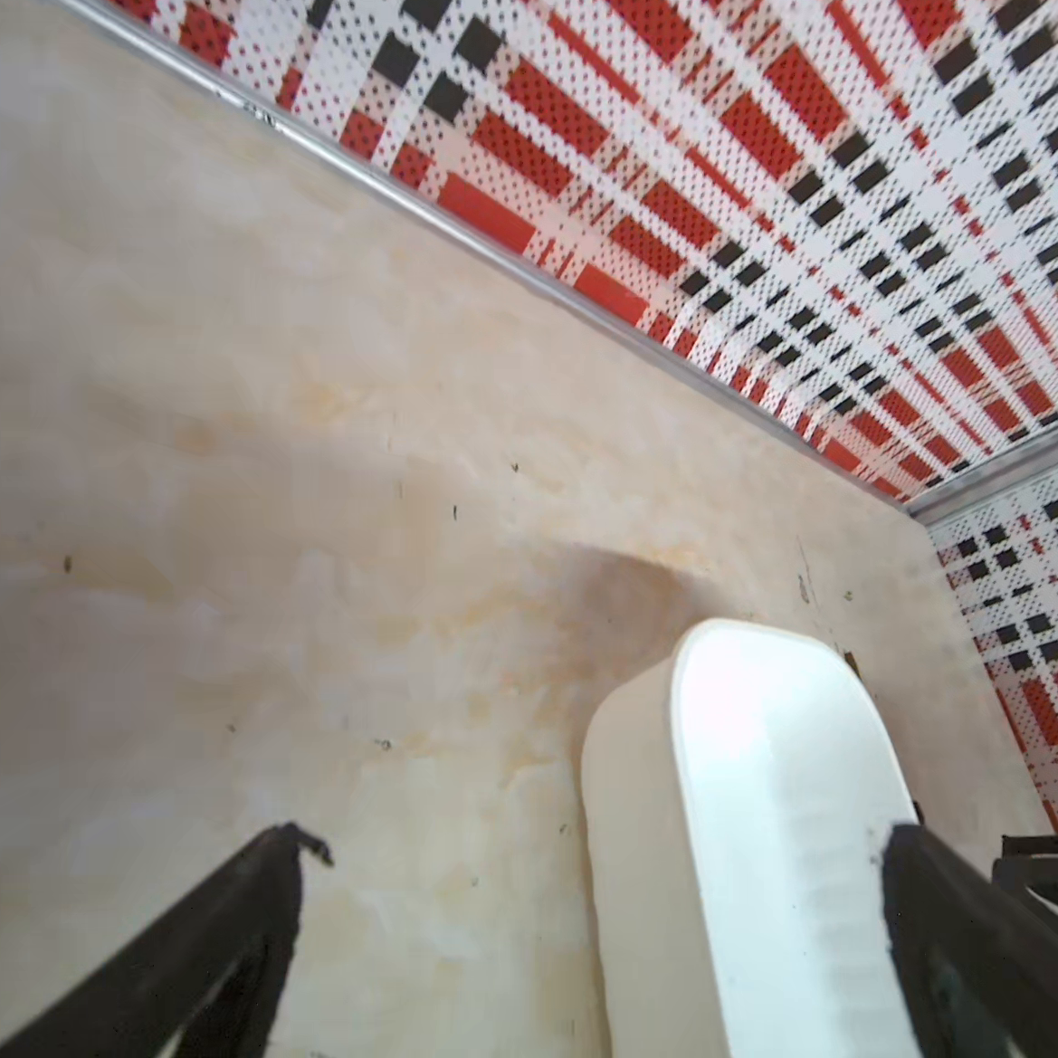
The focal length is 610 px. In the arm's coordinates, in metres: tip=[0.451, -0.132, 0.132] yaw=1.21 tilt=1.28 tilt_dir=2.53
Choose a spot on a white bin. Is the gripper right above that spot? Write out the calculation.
White bin: pixel (746, 797)
Spot straight below the gripper: (303, 952)
Error right in the picture ≈ 0.201 m
Error up in the picture ≈ 0.078 m
Picture right, in the arm's axes = (cos(yaw), sin(yaw)) = (cos(1.21), sin(1.21)) = (0.353, 0.936)
Picture up, in the arm's axes = (-sin(yaw), cos(yaw)) = (-0.936, 0.353)
Move = error right × picture right + error up × picture up = 0.201 × (0.353, 0.936) + 0.078 × (-0.936, 0.353) = (-0.002, 0.216) m
Target = tip + move = (0.451, -0.132) + (-0.002, 0.216) = (0.449, 0.084) m
Distance to move = √((-0.002)² + 0.216²) = 0.216 m
Lined up (within 0.02 m)? 0.216 ≥ 0.02, so no
